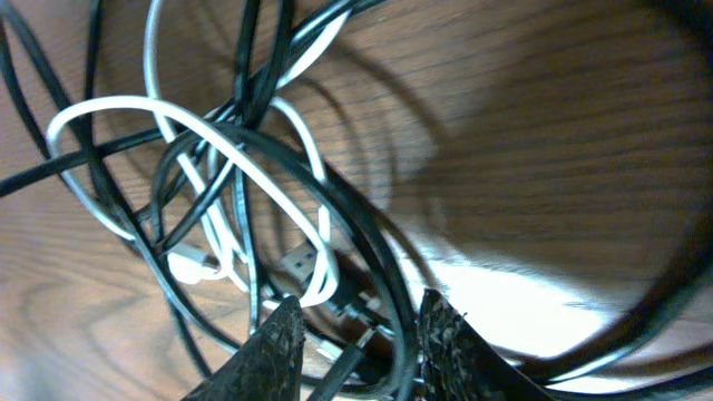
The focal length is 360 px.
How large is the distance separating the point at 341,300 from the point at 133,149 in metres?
0.138

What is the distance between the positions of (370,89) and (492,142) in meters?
0.042

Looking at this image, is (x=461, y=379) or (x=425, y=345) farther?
(x=425, y=345)

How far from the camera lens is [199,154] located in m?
0.142

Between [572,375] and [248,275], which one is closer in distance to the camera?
[572,375]

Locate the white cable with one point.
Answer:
(145, 106)

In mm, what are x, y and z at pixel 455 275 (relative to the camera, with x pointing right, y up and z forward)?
(32, -25, 115)

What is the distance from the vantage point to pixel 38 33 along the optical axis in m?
0.211

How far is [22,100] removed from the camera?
0.234m

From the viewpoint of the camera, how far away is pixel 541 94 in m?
0.093

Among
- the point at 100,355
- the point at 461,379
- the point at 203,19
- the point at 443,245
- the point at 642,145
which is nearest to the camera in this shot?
the point at 461,379

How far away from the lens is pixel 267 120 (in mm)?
140

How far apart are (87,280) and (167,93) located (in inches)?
6.46

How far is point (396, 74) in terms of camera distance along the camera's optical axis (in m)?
0.111

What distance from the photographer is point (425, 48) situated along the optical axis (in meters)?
0.106

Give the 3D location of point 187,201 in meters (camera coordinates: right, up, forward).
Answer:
(-0.080, -0.001, 0.174)

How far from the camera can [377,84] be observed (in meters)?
0.115

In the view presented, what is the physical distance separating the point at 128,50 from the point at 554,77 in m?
0.184
